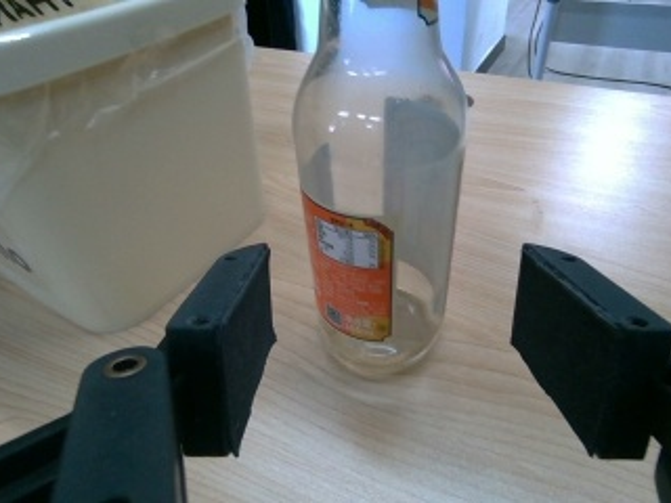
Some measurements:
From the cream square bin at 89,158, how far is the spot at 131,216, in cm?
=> I get 3.8 cm.
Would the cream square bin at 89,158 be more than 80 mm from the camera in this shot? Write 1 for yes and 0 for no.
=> 1
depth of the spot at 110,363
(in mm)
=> It's 67 mm away.
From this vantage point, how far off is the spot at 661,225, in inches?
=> Close to 11.1 in.
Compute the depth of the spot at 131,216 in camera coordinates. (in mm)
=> About 226 mm from the camera.
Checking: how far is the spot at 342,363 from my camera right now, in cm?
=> It's about 22.0 cm away.
